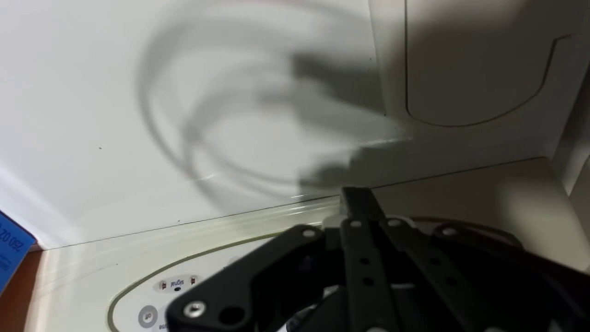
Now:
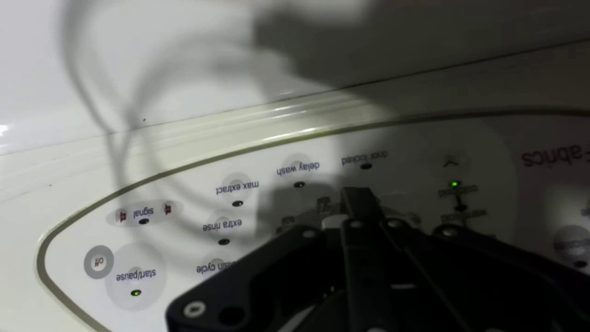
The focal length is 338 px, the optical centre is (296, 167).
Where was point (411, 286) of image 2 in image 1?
on the gripper
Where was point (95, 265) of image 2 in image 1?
[145, 319]
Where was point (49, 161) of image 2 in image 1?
[115, 248]
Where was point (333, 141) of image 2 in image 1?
hidden
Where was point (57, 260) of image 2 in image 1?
[121, 315]
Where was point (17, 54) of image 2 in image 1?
[110, 191]
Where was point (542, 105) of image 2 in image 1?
[421, 214]
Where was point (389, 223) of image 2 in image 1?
on the gripper
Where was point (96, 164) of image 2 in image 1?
[146, 250]
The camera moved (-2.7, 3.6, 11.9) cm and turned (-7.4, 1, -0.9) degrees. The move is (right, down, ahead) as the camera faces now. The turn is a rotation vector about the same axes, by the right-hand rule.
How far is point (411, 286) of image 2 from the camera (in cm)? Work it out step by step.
Match in image 1: it moves with the camera, so can't triangulate
Estimated depth: about 9.8 cm
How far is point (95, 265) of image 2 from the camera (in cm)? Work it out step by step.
Match in image 1: (145, 319)
Lens distortion: small
Corrected for the turn = (145, 319) rotated by (7.4, -1, 0.9) degrees = (143, 268)
Disparity in x = 143 - 95 = 48 px
Pixels from centre = 143 - 296 = -153 px
Depth = (focal length * move right - pixels from centre * move ahead) / disparity = (338 * (-2.7) - (-153) * 11.9) / 48 = (-912.6 - (-1820.7)) / 48 = 908.1 / 48 = 18.9 cm
